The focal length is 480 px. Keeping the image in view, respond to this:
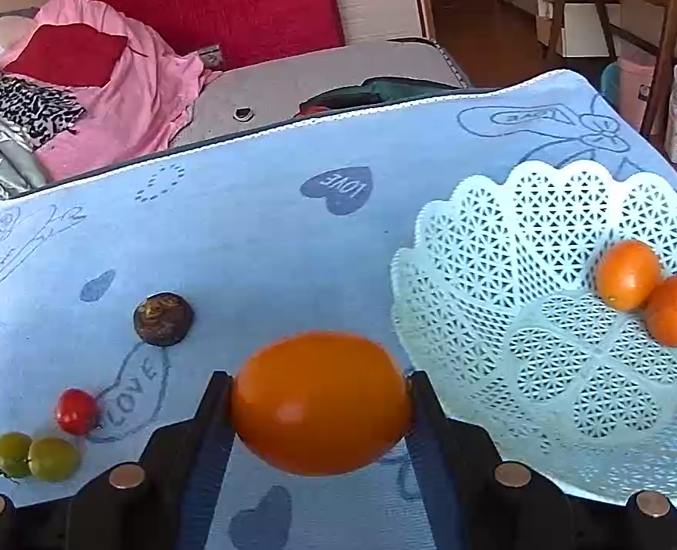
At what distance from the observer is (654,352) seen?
217 mm

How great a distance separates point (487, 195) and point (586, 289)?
83 mm

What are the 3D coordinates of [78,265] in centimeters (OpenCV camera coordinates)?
(-23.2, -0.8, 38.8)

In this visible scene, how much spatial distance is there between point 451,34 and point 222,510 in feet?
13.236

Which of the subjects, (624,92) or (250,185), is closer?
(250,185)

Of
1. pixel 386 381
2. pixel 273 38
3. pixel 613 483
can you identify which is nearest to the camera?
pixel 386 381

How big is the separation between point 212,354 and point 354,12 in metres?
3.260

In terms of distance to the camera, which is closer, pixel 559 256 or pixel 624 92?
pixel 559 256

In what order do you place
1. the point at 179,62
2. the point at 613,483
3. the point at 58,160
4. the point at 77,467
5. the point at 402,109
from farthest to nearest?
the point at 179,62 → the point at 58,160 → the point at 402,109 → the point at 77,467 → the point at 613,483

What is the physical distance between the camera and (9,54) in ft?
4.705

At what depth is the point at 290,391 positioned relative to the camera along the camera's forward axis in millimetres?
101

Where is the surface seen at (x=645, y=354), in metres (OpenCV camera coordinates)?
(0.164, 0.043, 0.217)

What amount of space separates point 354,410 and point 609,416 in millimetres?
164

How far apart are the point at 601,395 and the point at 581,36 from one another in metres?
2.840

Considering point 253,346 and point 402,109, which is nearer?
point 253,346

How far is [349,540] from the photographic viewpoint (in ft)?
0.624

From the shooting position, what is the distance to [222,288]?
334 millimetres

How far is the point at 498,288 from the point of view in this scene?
0.262m

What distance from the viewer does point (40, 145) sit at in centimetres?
106.3

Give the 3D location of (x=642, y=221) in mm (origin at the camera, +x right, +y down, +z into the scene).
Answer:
(190, -32, 256)

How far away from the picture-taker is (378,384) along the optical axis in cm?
10.2

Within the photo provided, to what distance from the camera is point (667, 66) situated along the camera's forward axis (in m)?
1.305

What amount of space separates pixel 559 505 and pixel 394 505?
0.148 m
